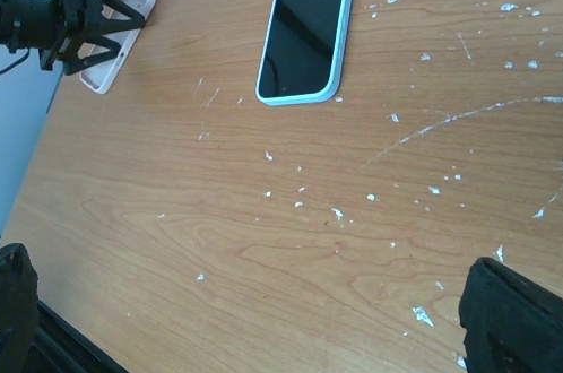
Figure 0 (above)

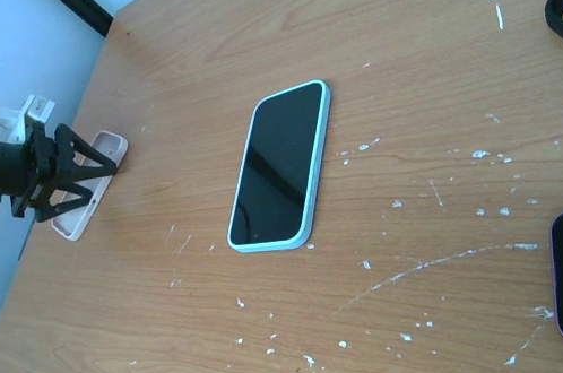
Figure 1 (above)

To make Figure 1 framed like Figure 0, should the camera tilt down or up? down
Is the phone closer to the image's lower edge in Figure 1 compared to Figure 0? yes
